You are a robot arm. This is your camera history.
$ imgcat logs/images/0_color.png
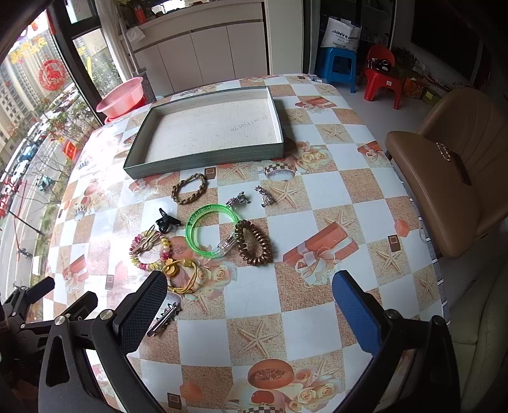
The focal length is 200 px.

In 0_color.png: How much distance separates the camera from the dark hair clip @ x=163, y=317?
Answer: About 21 cm from the camera.
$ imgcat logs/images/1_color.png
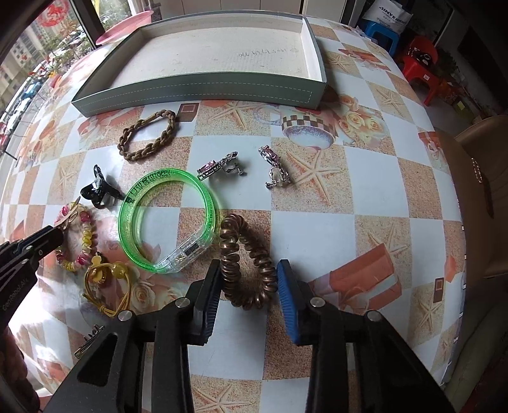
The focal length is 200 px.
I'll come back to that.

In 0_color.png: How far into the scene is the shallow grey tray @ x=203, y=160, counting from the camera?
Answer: Roughly 30 cm from the viewpoint.
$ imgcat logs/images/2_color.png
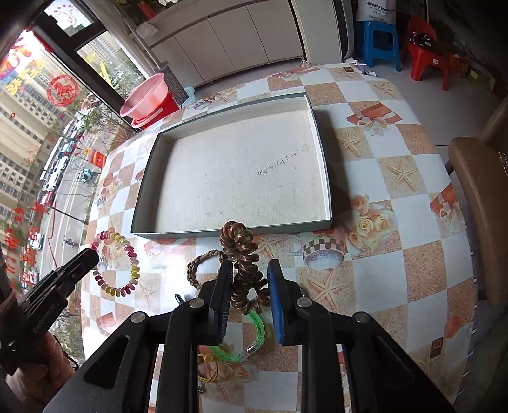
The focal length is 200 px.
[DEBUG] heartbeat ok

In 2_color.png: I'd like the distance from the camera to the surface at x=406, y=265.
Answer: Maybe 16 cm.
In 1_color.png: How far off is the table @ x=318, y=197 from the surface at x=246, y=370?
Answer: 16 cm or so.
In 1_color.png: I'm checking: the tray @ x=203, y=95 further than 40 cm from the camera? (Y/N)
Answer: N
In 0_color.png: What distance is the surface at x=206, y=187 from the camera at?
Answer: The depth is 30 cm.
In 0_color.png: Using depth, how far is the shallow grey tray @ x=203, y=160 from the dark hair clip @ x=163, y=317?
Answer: Close to 24 cm.
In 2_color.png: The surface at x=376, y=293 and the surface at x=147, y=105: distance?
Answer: That's roughly 130 cm.
